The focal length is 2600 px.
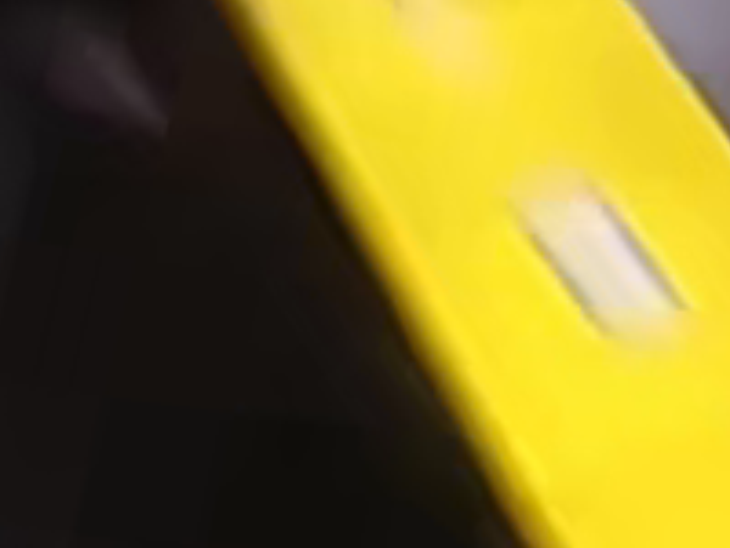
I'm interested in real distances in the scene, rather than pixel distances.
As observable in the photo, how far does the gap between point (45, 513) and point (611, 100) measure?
0.717 metres

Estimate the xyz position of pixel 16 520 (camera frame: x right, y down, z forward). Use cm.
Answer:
(-16.2, 11.6, 123.8)

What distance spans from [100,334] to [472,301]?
2.398 feet

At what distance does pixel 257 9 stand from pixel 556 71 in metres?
0.077

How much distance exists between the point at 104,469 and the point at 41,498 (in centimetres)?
3.2

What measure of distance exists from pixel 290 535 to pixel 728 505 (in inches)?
29.75

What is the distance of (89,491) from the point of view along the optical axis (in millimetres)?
1237

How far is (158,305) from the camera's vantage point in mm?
1234

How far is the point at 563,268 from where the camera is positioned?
0.525 m

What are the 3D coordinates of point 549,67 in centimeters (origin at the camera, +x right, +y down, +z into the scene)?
(4.1, -4.6, 58.0)

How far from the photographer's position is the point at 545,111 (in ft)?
1.862

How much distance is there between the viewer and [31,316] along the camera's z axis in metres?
1.244

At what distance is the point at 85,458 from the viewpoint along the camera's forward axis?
1.239 metres

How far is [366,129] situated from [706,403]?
0.117 m

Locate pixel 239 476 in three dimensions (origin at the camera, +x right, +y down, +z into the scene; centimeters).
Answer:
(-5.8, 9.5, 122.4)

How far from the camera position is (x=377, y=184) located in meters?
0.553

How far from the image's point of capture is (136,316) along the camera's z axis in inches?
48.61

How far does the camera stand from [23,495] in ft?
4.080
